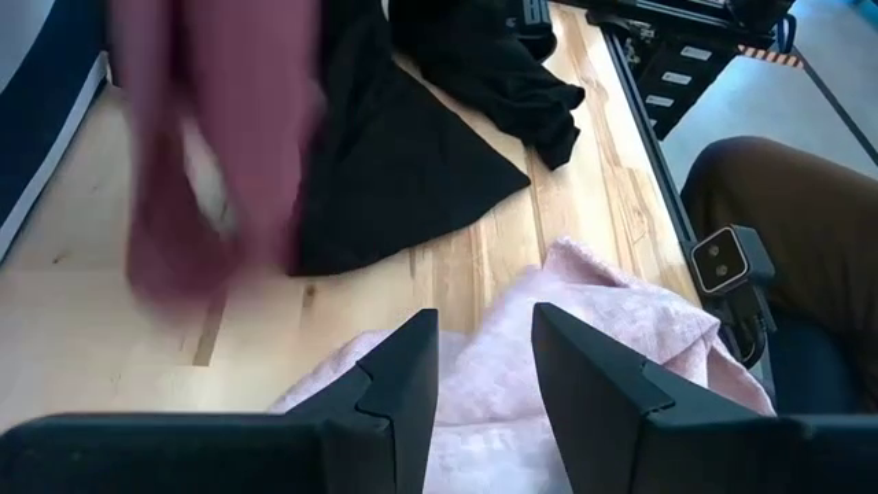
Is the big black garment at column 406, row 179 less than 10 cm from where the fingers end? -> No
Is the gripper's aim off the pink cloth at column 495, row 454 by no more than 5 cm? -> No
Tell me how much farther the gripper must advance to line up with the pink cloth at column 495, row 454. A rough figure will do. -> 0.07 m
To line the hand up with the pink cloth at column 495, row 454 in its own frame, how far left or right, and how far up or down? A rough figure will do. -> Right: 0.01 m and down: 0.11 m
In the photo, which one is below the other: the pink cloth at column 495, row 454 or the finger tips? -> The pink cloth at column 495, row 454
